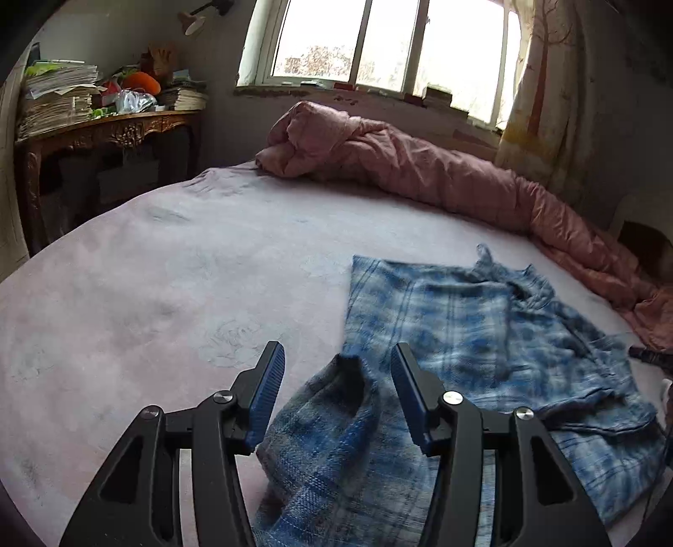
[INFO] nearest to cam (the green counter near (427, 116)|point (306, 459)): can't see any green counter
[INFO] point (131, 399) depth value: 12.0 centimeters
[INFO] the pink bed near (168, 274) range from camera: 24.2 centimeters
